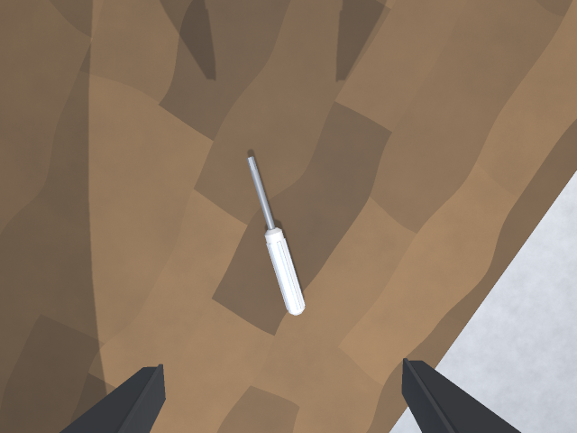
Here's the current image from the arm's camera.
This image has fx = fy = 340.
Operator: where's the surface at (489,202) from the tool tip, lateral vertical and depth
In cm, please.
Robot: 16.5 cm to the right, then 3.0 cm up, then 17.5 cm forward.
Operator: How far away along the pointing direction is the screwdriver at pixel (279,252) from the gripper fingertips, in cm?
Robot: 16.5 cm.
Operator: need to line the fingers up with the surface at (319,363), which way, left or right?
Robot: Right.
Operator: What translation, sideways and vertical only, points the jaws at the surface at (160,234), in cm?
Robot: 10.0 cm to the left, then 0.3 cm up.
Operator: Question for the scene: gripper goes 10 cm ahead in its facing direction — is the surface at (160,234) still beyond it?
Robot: Yes.
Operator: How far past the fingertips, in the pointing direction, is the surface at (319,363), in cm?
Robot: 17.9 cm.
